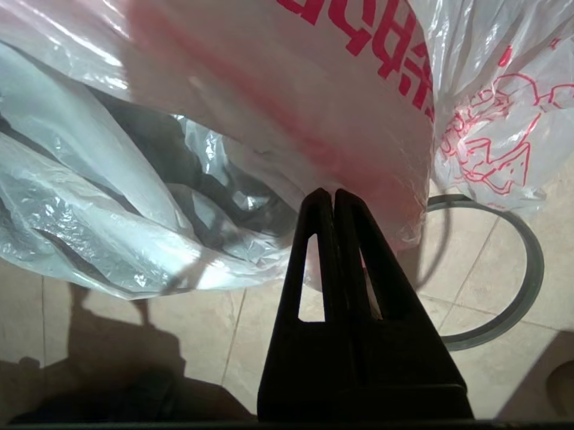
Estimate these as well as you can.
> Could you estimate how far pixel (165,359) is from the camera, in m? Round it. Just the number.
0.65
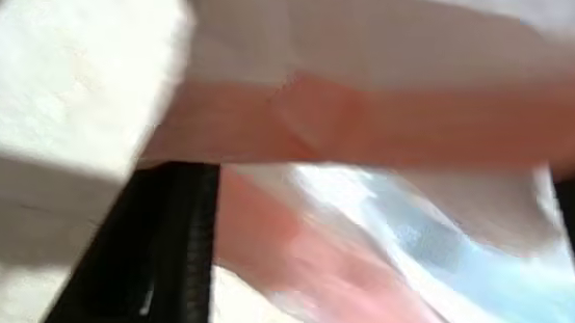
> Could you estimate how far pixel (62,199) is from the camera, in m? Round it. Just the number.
0.46
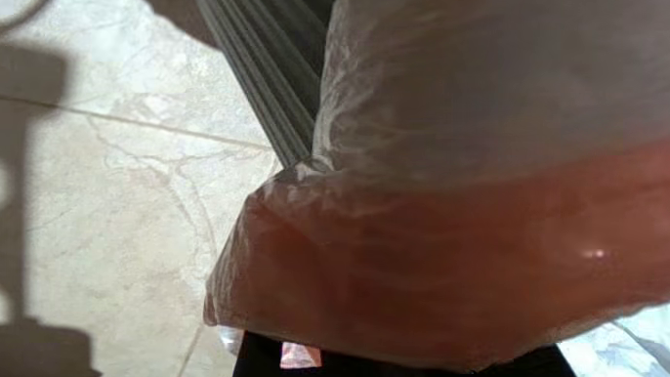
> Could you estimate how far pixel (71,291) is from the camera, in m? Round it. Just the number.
0.45
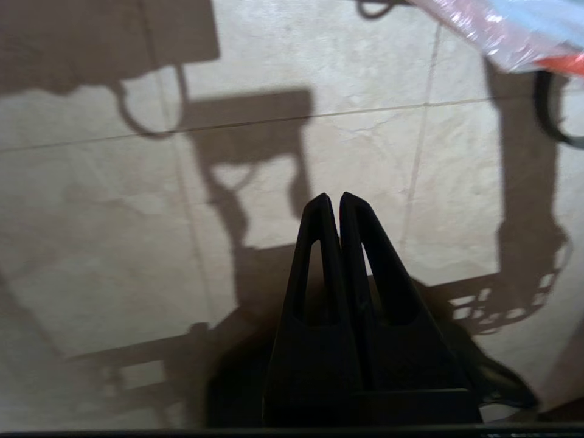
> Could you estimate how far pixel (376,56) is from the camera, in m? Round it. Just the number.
0.44
